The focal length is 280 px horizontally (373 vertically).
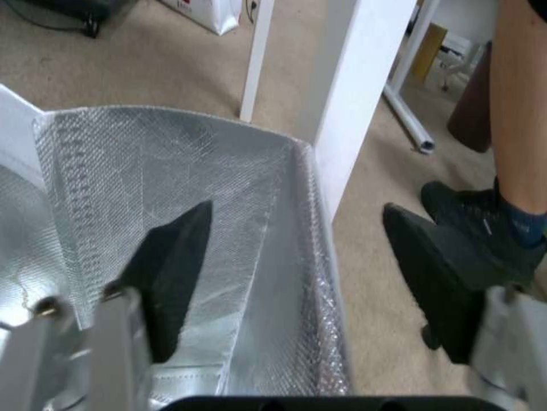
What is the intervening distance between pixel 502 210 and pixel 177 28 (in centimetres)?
107.0

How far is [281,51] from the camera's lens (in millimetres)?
1196

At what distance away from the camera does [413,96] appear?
1.373m

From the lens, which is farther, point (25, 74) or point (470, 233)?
point (470, 233)

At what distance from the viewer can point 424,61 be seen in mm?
1636

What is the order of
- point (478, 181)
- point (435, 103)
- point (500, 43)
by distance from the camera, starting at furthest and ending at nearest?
point (435, 103) > point (478, 181) > point (500, 43)

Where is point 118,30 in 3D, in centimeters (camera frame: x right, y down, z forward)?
(-47.7, -40.3, 82.9)

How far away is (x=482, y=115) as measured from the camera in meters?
1.112

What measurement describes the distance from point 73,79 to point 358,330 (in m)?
0.718

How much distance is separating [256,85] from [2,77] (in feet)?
1.710

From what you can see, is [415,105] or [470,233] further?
[415,105]

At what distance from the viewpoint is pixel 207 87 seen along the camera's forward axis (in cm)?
79.4

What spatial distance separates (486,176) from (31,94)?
139.9cm

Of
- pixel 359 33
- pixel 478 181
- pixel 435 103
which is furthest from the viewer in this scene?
pixel 435 103

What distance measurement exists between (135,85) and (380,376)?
0.707 m

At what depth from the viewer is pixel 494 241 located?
0.653 metres

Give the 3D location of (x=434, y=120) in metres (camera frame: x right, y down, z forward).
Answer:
(0.728, -0.301, 1.261)

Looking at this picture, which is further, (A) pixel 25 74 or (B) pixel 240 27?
(B) pixel 240 27

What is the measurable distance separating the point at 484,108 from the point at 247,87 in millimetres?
996

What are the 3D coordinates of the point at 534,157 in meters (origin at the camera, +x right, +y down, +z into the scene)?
(0.548, -0.080, 0.583)

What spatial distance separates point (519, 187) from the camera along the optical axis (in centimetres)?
62.4

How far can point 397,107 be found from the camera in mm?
1126

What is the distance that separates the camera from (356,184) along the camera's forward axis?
27.62 inches
